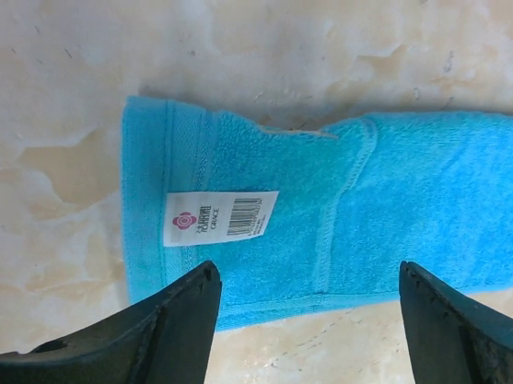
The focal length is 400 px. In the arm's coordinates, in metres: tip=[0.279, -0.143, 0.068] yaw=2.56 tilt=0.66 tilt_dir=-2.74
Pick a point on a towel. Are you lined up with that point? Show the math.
Towel: pixel (509, 200)
Going straight down, the gripper lands at: (265, 228)
Offset right in the picture ≈ 0.168 m
Offset up in the picture ≈ -0.004 m
Picture right, in the arm's axes = (cos(yaw), sin(yaw)) = (cos(2.56), sin(2.56)) = (-0.836, 0.549)
Picture up, in the arm's axes = (-sin(yaw), cos(yaw)) = (-0.549, -0.836)
Move = offset right × picture right + offset up × picture up = 0.168 × (-0.836, 0.549) + (-0.004) × (-0.549, -0.836) = (-0.138, 0.096) m
Goal = tip + move = (0.279, -0.143) + (-0.138, 0.096) = (0.141, -0.047) m
Length of the move = √((-0.138)² + 0.096²) = 0.168 m
Lined up (within 0.02 m)? 0.168 ≥ 0.02, so no
